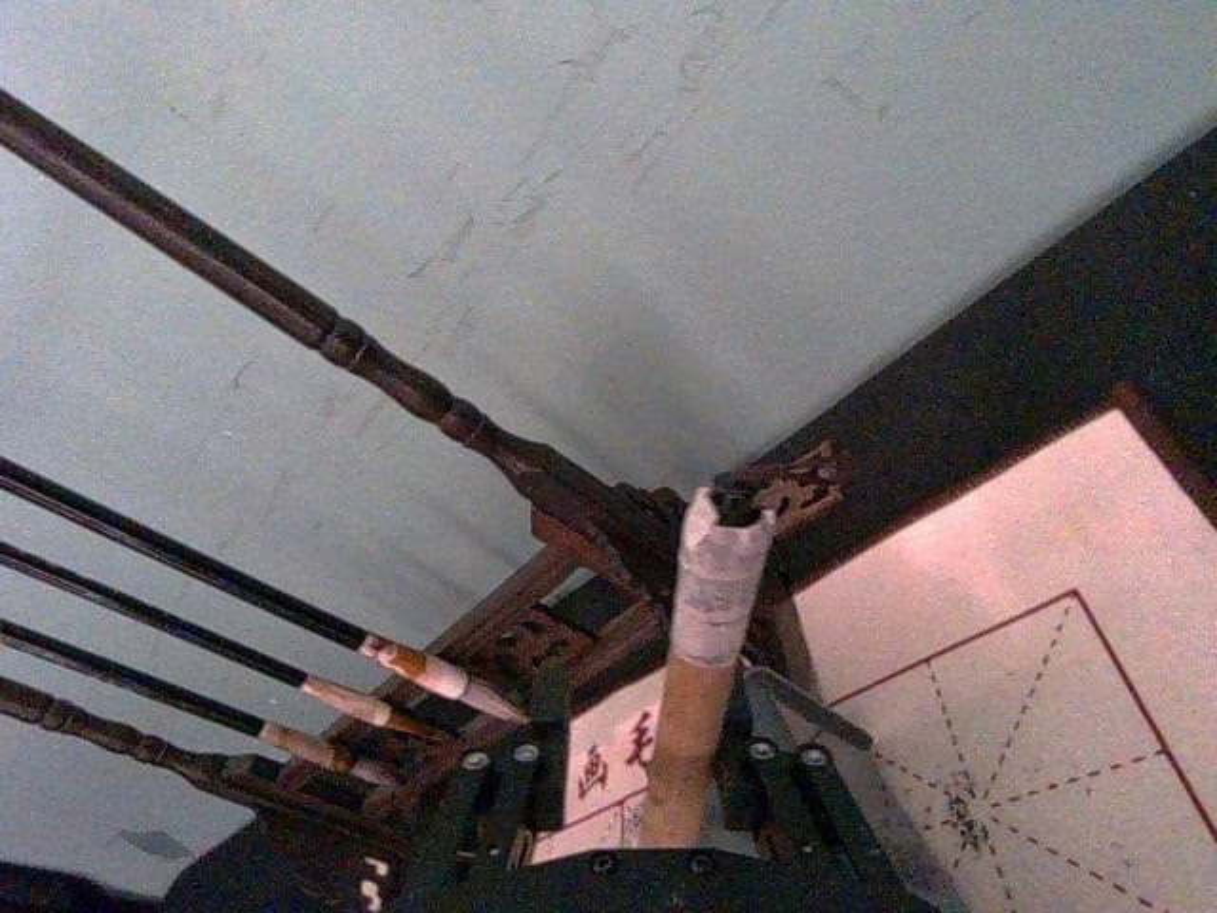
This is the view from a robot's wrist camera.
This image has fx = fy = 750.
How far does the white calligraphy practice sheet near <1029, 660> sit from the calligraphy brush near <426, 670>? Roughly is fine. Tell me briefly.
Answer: approx 0.21 meters
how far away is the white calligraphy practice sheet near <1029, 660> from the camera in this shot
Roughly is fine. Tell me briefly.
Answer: Its depth is about 0.22 meters.
